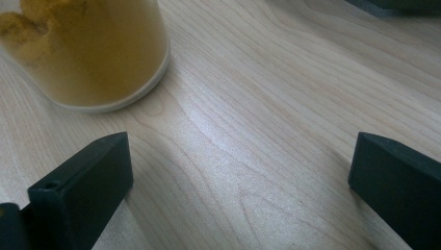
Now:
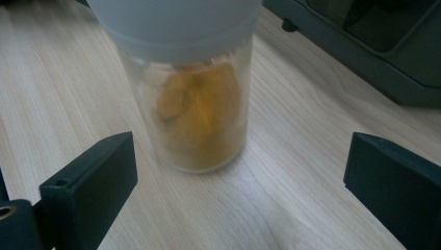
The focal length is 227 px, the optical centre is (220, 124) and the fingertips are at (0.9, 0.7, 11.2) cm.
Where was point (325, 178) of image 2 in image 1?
[285, 108]
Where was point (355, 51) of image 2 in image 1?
out of view
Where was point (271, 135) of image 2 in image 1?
[211, 63]
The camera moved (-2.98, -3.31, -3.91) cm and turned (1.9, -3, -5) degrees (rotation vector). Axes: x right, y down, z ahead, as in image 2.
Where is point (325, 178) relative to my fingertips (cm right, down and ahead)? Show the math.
Same point in image 1: (285, 108)
Lens distortion: small
With the camera's turn undone = (285, 108) rotated by (-1.9, 3, 5) degrees = (299, 122)
Disparity in y = 122 - 178 = -56 px
Pixels from centre = 122 - 124 = -2 px
Depth = (focal length * move down - pixels from centre * move ahead) / disparity = (227 * (-3.31) - (-2) * (-3.91)) / (-56) = (-751.37 - 7.82) / (-56) = -759.19 / (-56) = 13.6 cm
Right of the camera = (x - centre x) * depth / focal length = (325 - 220) * 13.6 / 227 = 6.3 cm
Down from the camera = (y - centre y) * depth / focal length = (178 - 124) * 13.6 / 227 = 3.2 cm
Offset = (right, down, depth) - fingertips = (6.3, 3.2, 13.6) - (0.9, 0.7, 11.2) = (5.4, 2.5, 2.4) cm
Between the fingers? no
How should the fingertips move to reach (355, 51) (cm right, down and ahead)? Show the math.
Same point in image 1: out of view, so can't triangulate
Depth: about 15.9 cm
Right of the camera: about 9.6 cm
Down from the camera: about -5.2 cm
Offset = (right, down, depth) - fingertips = (9.6, -5.2, 15.9) - (0.9, 0.7, 11.2) = (8.7, -5.9, 4.7) cm
Between the fingers? no
